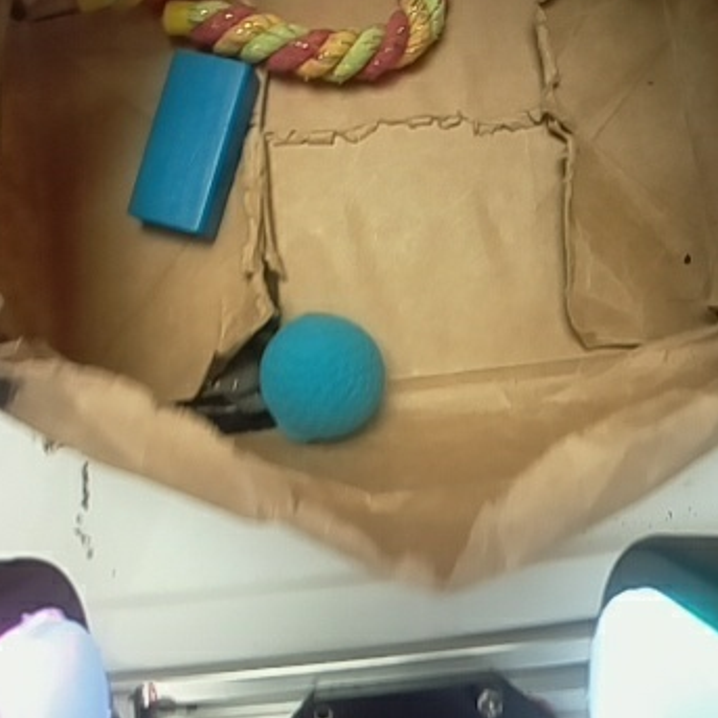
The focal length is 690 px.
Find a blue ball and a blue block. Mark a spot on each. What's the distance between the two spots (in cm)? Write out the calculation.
Blue ball: at (323, 371), depth ≈ 21.9 cm
Blue block: at (202, 118), depth ≈ 24.0 cm
Offset across the image ≈ 9.8 cm
Depth offset = 24.0 - 21.9 = 2.1 cm
Distance = √(offset across the image² + depth offset²) = √(9.8² + 2.1²) = 10.0 cm
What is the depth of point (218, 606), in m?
0.259
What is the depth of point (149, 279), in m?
0.256
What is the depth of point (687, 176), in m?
0.245
